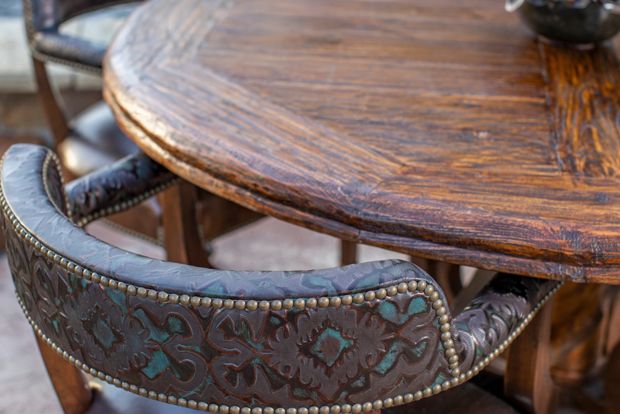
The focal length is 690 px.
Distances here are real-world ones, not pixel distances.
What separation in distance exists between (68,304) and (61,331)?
0.17ft

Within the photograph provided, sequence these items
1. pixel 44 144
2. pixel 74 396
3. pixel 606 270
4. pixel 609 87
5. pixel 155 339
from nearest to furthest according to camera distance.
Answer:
pixel 155 339 → pixel 606 270 → pixel 74 396 → pixel 609 87 → pixel 44 144

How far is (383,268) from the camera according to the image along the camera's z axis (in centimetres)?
53

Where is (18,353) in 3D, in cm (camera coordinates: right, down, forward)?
(-65, 33, 156)

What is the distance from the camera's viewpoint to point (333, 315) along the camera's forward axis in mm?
515

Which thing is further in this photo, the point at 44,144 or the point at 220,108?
the point at 44,144

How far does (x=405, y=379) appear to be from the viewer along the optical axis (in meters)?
0.56

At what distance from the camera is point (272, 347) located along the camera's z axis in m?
0.53

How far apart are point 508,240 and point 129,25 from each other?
0.77m

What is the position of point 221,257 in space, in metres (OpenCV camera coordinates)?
(-0.24, 0.14, 1.88)

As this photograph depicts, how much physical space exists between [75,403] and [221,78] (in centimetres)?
46

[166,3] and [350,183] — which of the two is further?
[166,3]

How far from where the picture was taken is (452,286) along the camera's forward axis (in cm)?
145

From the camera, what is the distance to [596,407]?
4.39 ft

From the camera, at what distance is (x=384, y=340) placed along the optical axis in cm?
53

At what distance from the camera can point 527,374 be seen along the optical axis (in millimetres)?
822

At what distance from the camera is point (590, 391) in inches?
53.4

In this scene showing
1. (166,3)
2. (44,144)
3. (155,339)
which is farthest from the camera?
(44,144)

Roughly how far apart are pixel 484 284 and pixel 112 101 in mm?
562

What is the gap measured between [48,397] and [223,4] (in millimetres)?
881

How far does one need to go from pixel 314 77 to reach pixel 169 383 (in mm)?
532

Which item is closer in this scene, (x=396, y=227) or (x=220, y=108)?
(x=396, y=227)

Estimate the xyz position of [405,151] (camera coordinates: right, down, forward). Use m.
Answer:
(0.11, -0.06, 0.79)
